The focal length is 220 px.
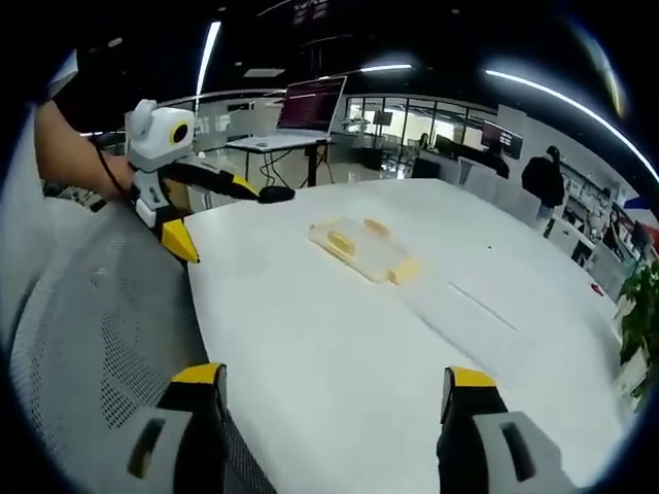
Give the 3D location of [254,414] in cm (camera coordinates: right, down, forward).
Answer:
(-6.7, 13.2, 14.8)

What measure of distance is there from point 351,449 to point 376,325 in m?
0.14

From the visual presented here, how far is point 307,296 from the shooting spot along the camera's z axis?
272 millimetres

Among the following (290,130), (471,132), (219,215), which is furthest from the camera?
(471,132)

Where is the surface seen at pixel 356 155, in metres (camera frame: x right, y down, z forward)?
(0.607, -2.566, 4.668)

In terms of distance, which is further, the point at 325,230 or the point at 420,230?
the point at 420,230

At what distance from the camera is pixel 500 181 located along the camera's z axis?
0.78 m

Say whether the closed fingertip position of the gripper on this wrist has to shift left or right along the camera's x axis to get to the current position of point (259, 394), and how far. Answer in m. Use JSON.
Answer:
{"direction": "left", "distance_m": 0.076}

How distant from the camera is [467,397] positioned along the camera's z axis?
0.06 meters

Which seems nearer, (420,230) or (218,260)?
(218,260)

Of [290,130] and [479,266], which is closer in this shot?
[479,266]

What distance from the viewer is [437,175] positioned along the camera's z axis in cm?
329.4

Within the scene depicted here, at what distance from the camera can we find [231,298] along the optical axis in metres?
0.26

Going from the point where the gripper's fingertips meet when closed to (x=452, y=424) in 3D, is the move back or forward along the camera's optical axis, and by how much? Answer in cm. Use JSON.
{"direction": "back", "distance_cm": 7.2}

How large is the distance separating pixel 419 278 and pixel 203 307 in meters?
0.31

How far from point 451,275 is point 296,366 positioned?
11.37 inches

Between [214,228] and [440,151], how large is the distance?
4.62m

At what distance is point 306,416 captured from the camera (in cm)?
15.3

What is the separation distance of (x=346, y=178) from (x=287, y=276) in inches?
143.60

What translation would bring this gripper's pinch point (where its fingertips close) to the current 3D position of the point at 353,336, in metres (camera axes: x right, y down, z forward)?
(0.013, 0.024, 0.102)

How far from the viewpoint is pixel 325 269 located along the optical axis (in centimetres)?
32.1

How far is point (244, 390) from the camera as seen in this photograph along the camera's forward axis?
165mm

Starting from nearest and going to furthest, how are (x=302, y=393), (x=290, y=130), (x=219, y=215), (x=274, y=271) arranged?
(x=302, y=393) → (x=274, y=271) → (x=219, y=215) → (x=290, y=130)

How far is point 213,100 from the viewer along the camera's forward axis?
139.42 inches

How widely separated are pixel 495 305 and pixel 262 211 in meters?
0.51

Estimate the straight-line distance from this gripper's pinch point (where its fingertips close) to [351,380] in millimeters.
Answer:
81

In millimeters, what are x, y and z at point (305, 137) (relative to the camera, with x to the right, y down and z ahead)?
(-87, -424, 634)
